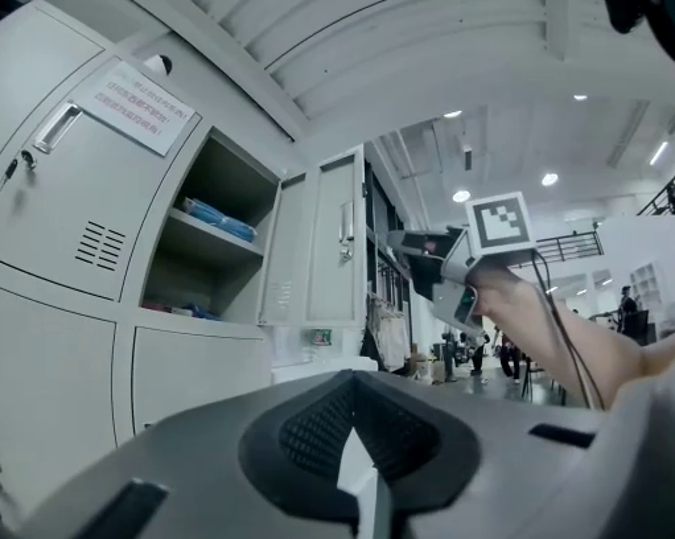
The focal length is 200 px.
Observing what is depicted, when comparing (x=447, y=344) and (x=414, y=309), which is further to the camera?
(x=414, y=309)

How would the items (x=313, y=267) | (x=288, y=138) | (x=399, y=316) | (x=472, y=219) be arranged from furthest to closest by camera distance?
(x=399, y=316) → (x=288, y=138) → (x=313, y=267) → (x=472, y=219)

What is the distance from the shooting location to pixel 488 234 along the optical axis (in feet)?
0.568

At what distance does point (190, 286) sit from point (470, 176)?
602.7cm

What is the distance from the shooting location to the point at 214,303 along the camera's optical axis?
686mm

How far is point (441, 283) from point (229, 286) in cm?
65.2

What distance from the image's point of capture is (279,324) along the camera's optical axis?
1.324 feet

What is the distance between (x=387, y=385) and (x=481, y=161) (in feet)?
19.169

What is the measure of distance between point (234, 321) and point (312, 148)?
1.308 meters

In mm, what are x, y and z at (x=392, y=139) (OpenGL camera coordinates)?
(1117, 2722, -3652)

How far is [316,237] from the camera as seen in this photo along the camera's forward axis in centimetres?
44.6

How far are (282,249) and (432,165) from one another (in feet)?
17.069

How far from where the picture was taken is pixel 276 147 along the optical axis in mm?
1217

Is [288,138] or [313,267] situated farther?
[288,138]

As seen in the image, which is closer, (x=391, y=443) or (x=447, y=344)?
(x=391, y=443)

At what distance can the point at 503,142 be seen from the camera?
10.674 feet

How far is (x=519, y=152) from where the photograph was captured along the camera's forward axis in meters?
3.302

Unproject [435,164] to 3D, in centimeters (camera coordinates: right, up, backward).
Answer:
(236.6, 260.9, -427.3)

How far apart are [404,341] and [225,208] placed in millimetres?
2518

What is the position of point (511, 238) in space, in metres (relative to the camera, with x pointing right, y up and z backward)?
(0.173, 0.032, -0.158)

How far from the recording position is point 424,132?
358.6cm

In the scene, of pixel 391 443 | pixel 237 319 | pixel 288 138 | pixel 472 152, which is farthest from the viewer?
pixel 472 152

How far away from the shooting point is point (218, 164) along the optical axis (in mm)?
488
